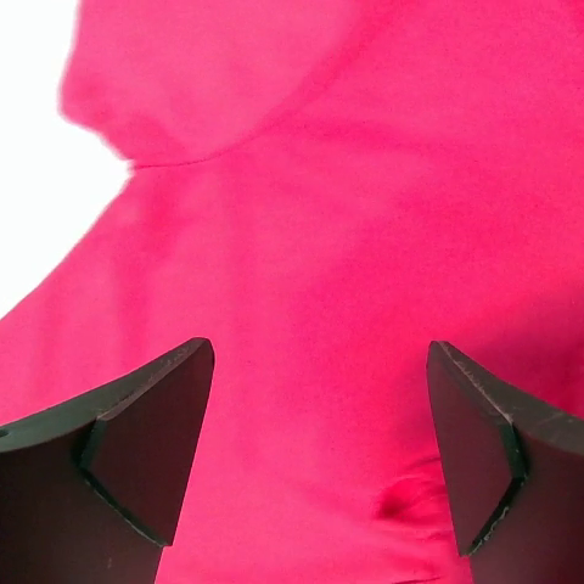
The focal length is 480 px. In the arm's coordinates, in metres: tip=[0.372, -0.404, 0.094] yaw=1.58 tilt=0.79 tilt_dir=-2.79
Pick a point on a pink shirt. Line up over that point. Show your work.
Pink shirt: at (355, 195)
Spot straight below the gripper: (377, 309)
Offset right in the picture ≈ -0.011 m
Offset up in the picture ≈ 0.051 m
Picture right, in the arm's axes = (cos(yaw), sin(yaw)) = (cos(1.58), sin(1.58)) = (-0.009, 1.000)
Picture up, in the arm's axes = (-sin(yaw), cos(yaw)) = (-1.000, -0.009)
Move = offset right * picture right + offset up * picture up = -0.011 * (-0.009, 1.000) + 0.051 * (-1.000, -0.009) = (-0.051, -0.011) m
New position = tip + move = (0.372, -0.404) + (-0.051, -0.011) = (0.321, -0.415) m
Length of the move = sqrt((-0.051)^2 + (-0.011)^2) = 0.052 m
Lined up to begin with (within 0.02 m)? 0.052 >= 0.02, so no
